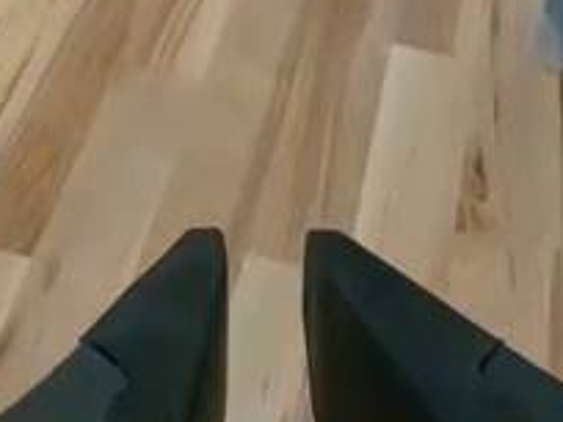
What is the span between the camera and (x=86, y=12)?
18.36 inches

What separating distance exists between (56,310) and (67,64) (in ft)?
0.449

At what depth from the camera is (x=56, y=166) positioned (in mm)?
413

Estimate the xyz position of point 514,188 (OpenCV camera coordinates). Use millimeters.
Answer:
(109, -12, 439)

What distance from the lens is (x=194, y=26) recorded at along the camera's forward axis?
470 millimetres

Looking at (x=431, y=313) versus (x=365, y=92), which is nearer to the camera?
(x=431, y=313)

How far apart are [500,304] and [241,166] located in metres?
0.131

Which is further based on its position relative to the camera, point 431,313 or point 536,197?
point 536,197

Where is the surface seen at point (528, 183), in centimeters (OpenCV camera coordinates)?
(11.7, -1.4, 44.2)

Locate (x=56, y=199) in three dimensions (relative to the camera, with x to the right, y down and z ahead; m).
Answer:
(-0.104, -0.005, 0.404)

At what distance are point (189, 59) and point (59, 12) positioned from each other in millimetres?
76

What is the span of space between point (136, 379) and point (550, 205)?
393 mm

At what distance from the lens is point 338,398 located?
9.1 centimetres

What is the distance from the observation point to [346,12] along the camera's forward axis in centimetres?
48.8

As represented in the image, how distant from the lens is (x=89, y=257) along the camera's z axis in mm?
391

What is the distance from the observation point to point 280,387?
37.2 centimetres

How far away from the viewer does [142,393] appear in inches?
2.61

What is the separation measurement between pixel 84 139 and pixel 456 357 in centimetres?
36.9

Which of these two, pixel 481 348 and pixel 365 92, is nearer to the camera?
pixel 481 348

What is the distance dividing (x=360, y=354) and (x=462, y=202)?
0.358m

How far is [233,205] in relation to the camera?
1.360 feet
